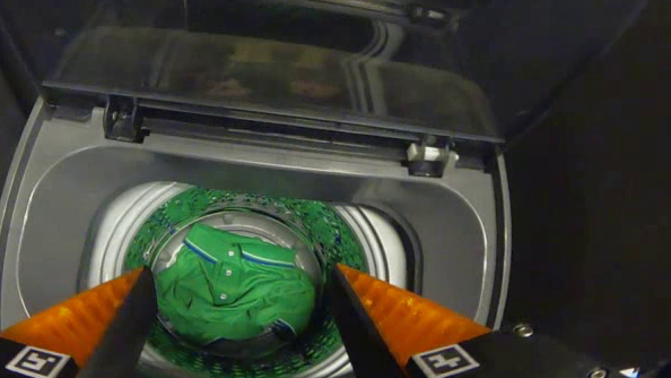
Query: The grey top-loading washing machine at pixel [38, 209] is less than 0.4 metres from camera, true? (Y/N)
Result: Y
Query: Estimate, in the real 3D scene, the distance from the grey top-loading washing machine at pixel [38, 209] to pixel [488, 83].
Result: 0.337 metres
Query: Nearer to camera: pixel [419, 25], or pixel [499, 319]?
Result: Pixel [419, 25]
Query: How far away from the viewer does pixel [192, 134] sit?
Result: 0.258 metres
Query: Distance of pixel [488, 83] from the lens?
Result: 0.231 metres
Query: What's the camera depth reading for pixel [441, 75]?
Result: 0.222 metres
